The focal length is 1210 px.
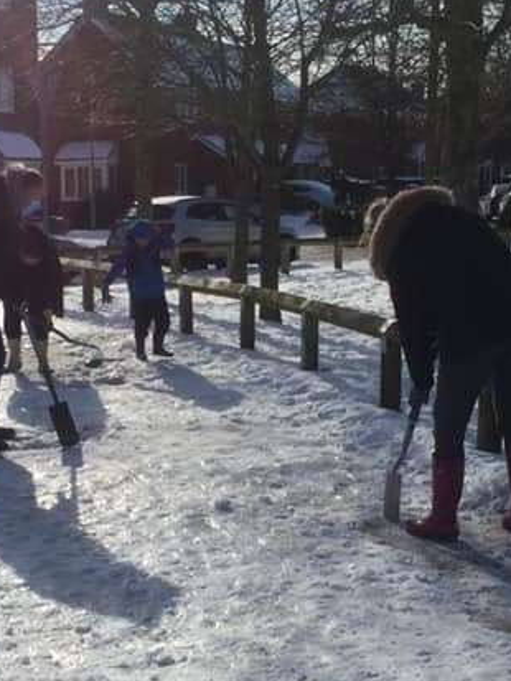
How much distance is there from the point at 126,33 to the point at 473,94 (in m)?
6.95

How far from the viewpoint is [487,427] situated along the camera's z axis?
7.19m

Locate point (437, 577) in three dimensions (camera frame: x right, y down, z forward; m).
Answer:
(0.78, 1.02, 5.19)

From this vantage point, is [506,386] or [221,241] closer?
[506,386]

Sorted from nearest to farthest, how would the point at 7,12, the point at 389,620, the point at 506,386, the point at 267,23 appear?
the point at 389,620
the point at 506,386
the point at 267,23
the point at 7,12

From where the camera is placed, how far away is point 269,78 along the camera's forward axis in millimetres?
13810

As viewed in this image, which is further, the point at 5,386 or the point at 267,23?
the point at 267,23

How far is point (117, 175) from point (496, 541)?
42301mm

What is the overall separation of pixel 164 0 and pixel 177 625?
9.22 m

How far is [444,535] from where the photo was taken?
5.69m

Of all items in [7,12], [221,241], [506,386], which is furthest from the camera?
[221,241]

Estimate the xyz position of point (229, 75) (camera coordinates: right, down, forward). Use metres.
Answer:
(-0.30, -2.99, 13.97)

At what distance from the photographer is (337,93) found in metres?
16.1

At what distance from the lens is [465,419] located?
18.5 ft

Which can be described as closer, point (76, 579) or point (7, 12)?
point (76, 579)

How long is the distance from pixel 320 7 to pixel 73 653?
8.32 meters

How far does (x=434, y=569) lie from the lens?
17.4 ft

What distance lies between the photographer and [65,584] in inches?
206

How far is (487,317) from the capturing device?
5486 mm

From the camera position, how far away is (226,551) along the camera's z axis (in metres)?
5.59

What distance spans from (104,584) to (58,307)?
502 cm

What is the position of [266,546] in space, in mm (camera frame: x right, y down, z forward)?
(50, 964, 5628)

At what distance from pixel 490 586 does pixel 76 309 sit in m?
12.2
